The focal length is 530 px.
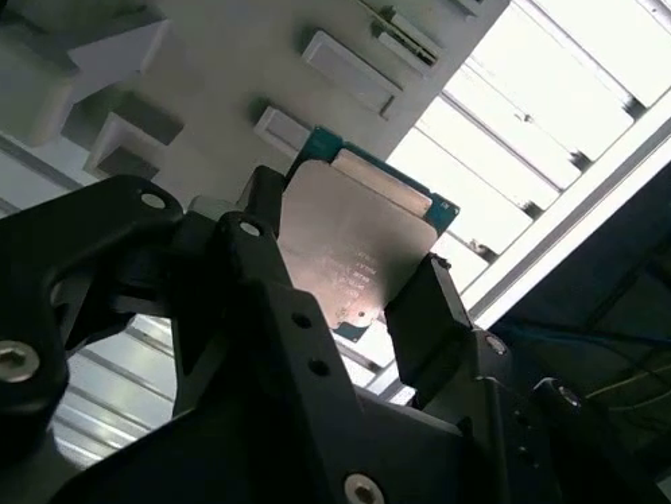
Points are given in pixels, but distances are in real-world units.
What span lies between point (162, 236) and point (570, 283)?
1.341m

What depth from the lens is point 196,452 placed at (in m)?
0.066

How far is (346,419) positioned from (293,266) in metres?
0.078

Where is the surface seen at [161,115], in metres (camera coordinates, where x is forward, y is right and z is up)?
(0.301, -0.100, 0.078)

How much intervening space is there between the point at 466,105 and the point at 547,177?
7.0 cm

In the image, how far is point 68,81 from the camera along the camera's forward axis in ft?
0.539

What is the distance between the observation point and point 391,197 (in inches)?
5.43

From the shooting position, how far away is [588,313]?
4.388ft

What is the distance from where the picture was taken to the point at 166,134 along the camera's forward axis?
0.285m

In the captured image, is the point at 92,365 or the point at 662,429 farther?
the point at 662,429

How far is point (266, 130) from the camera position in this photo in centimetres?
29.6

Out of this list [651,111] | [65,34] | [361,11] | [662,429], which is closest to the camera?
[65,34]

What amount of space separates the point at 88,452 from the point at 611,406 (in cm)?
145.8

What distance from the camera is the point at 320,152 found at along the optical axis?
0.435 feet

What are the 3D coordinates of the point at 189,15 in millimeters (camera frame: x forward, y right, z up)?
(279, -77, 125)

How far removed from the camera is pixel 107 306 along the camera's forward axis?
9.7 cm

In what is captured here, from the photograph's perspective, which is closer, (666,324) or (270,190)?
(270,190)
